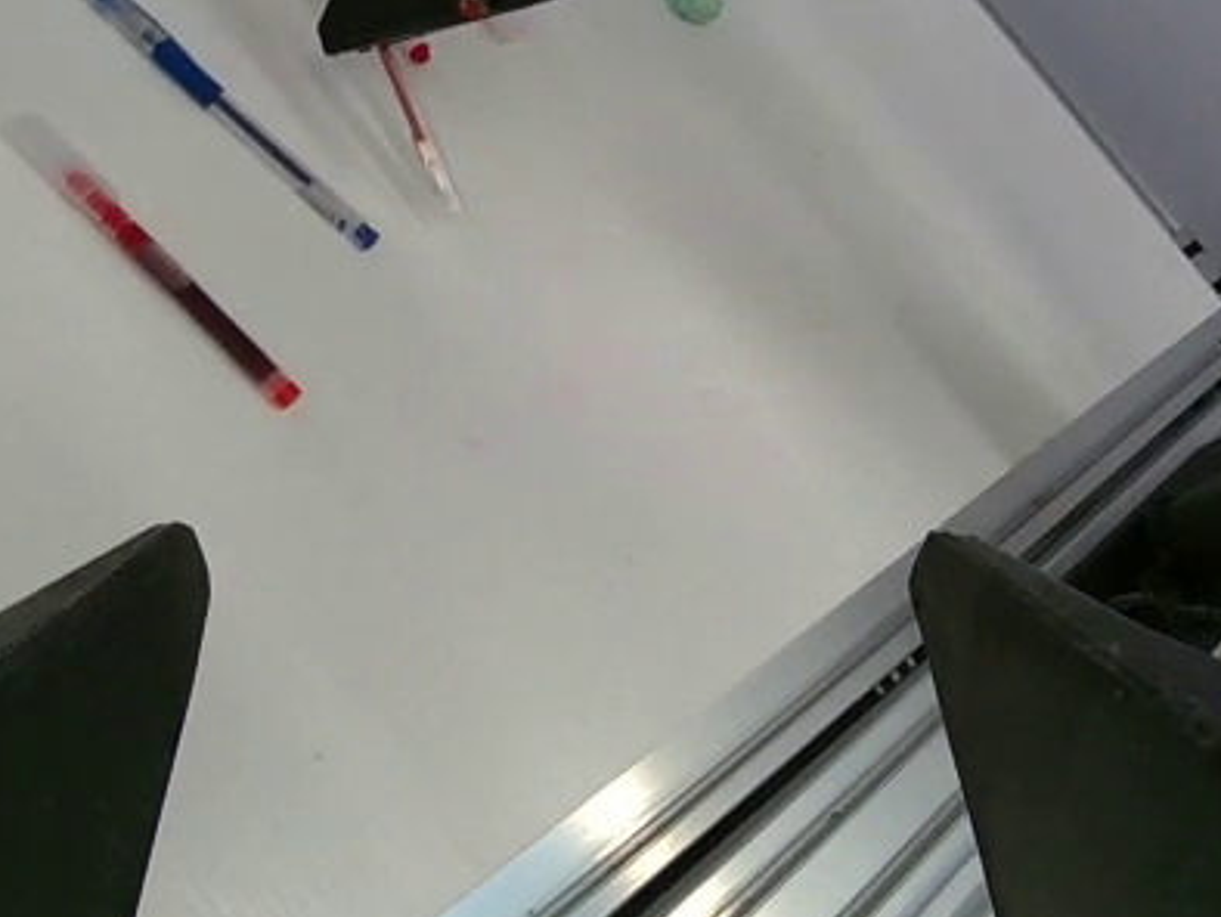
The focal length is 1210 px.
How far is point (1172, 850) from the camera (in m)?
0.088
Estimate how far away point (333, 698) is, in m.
0.384
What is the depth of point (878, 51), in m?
0.711
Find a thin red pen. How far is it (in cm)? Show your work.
Pixel: (35, 137)
Opposite edges: (19, 122), (297, 401)
Size in pixels = √((297 - 19)² + (401 - 122)²) = 394 px
Real size ≈ 14.4 cm
Distance from the camera = focal length · real size / size in pixels = 1210 · 14.4 / 394 = 44.2 cm
